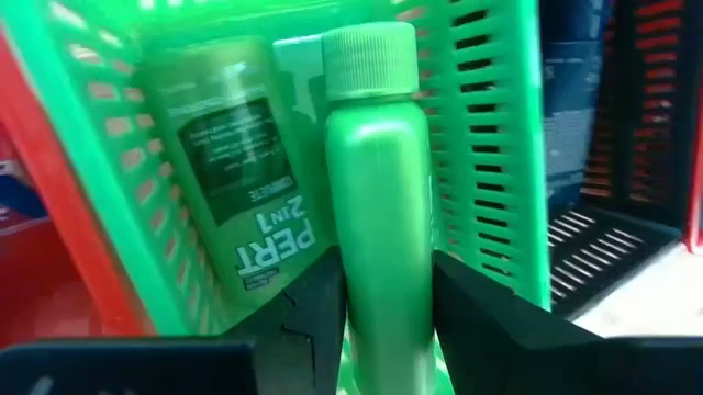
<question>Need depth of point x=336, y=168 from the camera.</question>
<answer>approximately 8.2cm</answer>
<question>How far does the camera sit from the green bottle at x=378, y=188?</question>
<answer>approximately 8.0cm</answer>
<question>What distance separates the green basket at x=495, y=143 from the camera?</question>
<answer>approximately 12.7cm</answer>
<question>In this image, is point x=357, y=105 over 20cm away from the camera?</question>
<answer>no</answer>
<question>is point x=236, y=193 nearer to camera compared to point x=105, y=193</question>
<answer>no</answer>
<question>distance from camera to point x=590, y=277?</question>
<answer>approximately 17.4cm</answer>
